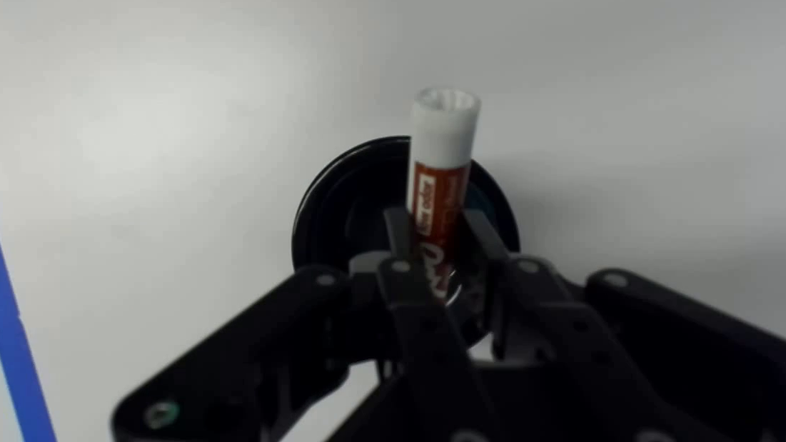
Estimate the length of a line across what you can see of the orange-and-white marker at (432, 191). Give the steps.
Physical size: about 1.7 cm
Edges: (408, 187), (464, 197)
Size in pixels = sqrt((464 - 408)^2 + (197 - 187)^2) = 57 px
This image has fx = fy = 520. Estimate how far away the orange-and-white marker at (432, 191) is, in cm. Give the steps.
Depth = focal length * physical size / size in pixels = 520 * 1.7 / 57 = 15.5 cm
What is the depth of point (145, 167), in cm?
34.6
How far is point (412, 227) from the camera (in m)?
0.158
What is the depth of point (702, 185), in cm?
30.7
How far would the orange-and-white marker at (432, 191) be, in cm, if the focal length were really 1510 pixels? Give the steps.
Depth = focal length * physical size / size in pixels = 1510 * 1.7 / 57 = 45.0 cm
